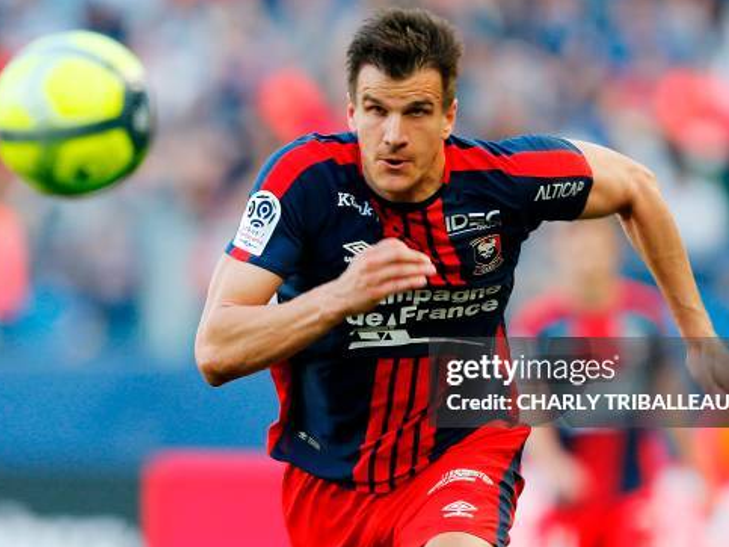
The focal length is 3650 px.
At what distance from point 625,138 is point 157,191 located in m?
3.73

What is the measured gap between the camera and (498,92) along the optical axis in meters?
26.6

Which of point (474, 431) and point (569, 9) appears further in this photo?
point (569, 9)

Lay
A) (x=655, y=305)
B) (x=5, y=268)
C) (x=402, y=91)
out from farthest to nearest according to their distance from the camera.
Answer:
(x=5, y=268)
(x=655, y=305)
(x=402, y=91)

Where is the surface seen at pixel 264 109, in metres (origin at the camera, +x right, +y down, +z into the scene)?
(-0.71, -1.17, 26.11)

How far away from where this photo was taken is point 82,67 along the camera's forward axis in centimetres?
1523

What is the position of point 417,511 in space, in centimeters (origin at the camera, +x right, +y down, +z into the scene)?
(18, 80, 1224)

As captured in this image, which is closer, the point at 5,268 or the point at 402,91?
the point at 402,91

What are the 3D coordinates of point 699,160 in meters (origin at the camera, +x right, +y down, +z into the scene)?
(2.40, -0.81, 26.20)

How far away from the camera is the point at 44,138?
14838mm

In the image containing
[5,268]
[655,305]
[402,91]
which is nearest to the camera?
[402,91]

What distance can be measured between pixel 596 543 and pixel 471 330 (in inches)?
246

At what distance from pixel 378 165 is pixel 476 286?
0.92m

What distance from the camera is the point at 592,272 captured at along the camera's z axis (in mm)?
18741

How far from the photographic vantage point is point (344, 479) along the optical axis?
41.6 ft

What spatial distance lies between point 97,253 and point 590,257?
21.7 feet

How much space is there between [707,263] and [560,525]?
6.80m

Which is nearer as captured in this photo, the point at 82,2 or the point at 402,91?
the point at 402,91

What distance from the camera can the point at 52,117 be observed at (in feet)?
48.7

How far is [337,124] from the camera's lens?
83.2ft

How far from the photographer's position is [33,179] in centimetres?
1492

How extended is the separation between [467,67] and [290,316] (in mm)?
16029

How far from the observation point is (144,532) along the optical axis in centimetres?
1959
